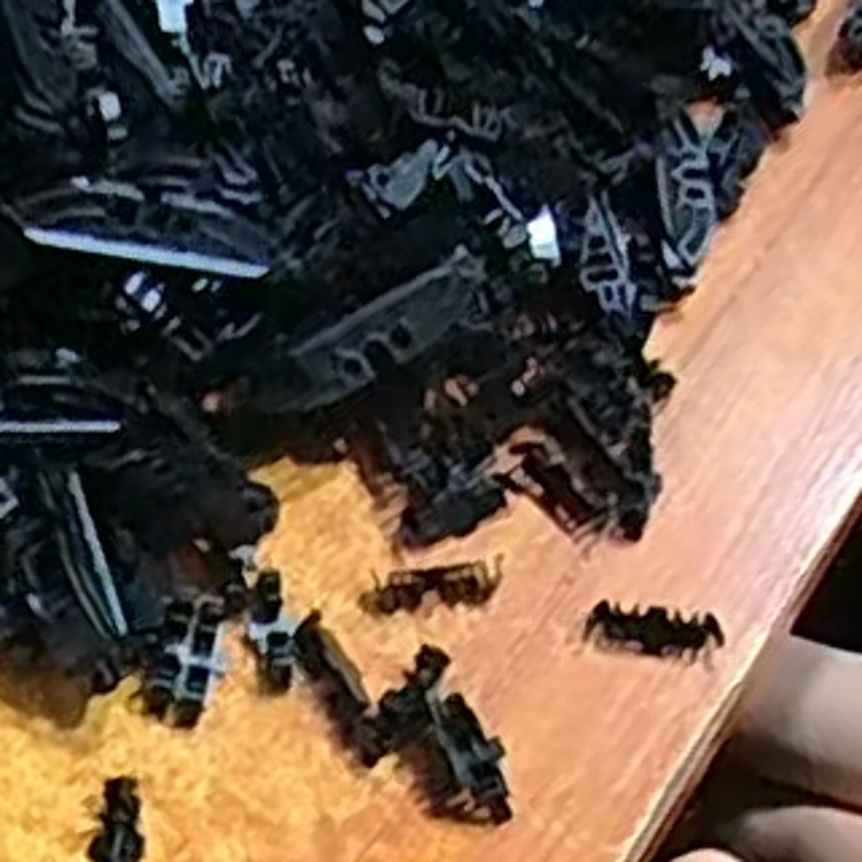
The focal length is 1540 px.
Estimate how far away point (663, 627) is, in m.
0.40
